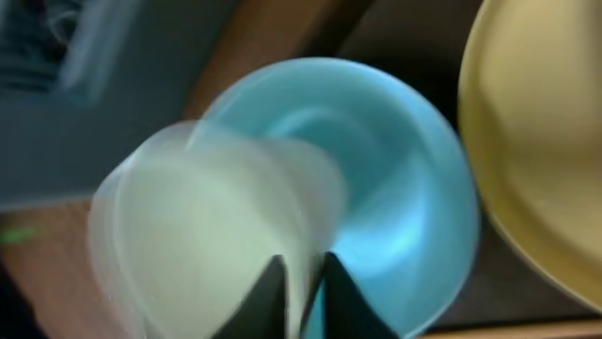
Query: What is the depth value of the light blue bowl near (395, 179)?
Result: It's 5.6 inches away.
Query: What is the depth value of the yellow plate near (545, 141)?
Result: It's 5.5 inches away.
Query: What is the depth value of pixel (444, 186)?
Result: It's 4.9 inches away.
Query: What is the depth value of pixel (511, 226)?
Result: It's 5.2 inches away.
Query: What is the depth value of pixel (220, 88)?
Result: It's 7.5 inches away.
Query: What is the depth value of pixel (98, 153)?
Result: It's 6.6 inches away.
